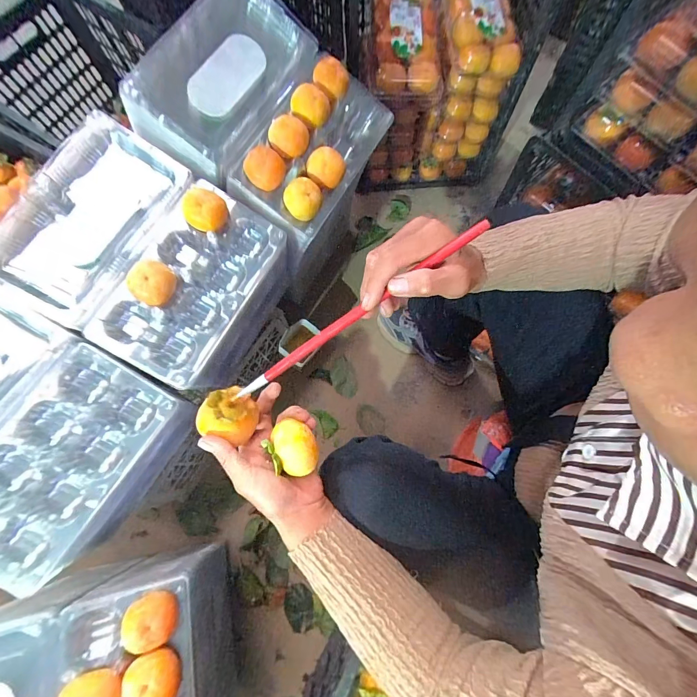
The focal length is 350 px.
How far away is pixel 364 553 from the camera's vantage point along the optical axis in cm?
33.2

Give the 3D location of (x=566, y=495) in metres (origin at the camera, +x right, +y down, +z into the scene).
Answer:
(0.188, 0.127, 0.305)

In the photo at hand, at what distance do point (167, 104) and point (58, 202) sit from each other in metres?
0.197

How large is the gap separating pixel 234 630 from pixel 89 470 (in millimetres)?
492

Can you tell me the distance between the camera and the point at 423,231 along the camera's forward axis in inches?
10.74

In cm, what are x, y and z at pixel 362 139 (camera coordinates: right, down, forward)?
(2.2, -34.1, 57.6)

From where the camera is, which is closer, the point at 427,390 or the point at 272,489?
the point at 272,489

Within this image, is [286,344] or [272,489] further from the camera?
[286,344]

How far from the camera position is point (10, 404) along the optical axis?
0.423m

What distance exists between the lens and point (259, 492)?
1.053ft

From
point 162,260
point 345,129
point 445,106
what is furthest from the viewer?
point 445,106

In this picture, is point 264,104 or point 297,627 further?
point 297,627

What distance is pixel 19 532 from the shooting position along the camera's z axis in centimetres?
41.7

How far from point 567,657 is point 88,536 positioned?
614 mm

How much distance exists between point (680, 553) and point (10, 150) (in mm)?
1095

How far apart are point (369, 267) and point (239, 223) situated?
302 mm

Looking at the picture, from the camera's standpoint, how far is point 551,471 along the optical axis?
41.3 centimetres

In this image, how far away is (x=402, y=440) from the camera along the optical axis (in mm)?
814

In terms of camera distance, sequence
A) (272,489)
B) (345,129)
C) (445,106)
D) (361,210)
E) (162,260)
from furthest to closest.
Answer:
(361,210), (445,106), (345,129), (162,260), (272,489)

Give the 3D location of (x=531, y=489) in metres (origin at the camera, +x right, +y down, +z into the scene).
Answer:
(0.219, 0.169, 0.424)

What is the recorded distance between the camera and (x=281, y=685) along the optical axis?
685mm

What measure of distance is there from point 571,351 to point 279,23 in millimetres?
603

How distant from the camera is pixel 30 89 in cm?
85.7
